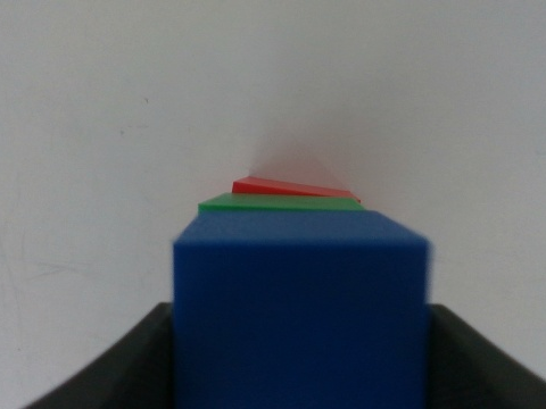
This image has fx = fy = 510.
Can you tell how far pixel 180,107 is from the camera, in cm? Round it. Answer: 25
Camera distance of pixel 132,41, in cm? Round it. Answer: 25
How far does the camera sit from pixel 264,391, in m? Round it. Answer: 0.10
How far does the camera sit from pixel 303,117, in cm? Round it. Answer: 25
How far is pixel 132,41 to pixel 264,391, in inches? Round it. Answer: 8
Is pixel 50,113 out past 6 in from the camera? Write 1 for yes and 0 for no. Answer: 1
